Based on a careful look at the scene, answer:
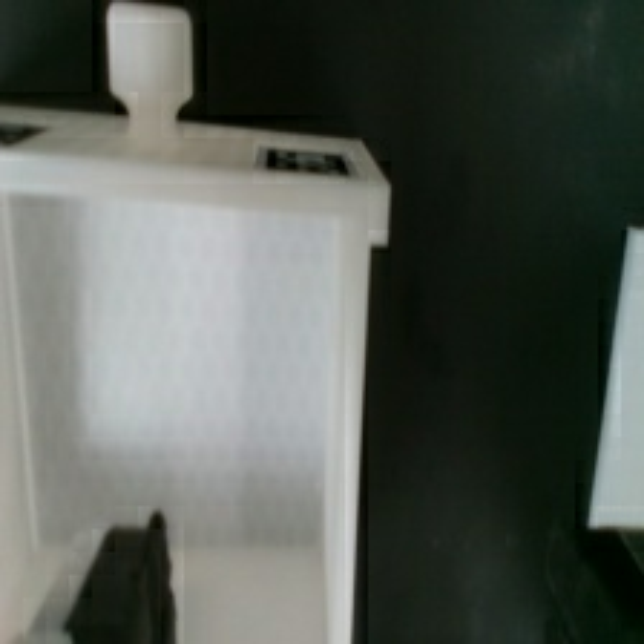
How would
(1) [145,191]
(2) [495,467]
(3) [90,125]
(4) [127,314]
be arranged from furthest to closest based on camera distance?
(2) [495,467], (4) [127,314], (3) [90,125], (1) [145,191]

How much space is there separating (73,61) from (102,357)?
0.171ft

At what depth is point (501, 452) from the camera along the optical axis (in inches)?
6.62

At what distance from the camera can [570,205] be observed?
153mm

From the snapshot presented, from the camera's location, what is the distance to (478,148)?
148 mm

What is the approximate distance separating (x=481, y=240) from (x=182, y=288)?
0.099m

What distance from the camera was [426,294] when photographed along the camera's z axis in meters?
0.155

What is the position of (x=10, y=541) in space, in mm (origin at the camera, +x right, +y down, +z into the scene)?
(-103, 41, 147)

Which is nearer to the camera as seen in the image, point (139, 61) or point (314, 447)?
point (139, 61)

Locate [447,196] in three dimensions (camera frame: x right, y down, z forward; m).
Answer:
(0.040, -0.022, 0.149)

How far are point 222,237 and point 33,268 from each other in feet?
0.192

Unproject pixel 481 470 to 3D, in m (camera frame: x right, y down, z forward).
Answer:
(0.057, 0.032, 0.169)

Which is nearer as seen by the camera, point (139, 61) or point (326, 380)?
point (139, 61)

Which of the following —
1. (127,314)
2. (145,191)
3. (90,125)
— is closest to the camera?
(145,191)

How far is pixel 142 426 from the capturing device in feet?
0.507

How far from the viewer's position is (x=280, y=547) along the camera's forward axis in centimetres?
16.7

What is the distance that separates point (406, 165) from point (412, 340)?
3.4cm

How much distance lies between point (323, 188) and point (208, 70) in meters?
0.054

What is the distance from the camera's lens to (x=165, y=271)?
14.6cm

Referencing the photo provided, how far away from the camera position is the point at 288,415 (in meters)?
0.158

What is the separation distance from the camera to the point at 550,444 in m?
0.169

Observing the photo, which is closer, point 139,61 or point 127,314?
point 139,61

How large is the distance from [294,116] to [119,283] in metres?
0.063
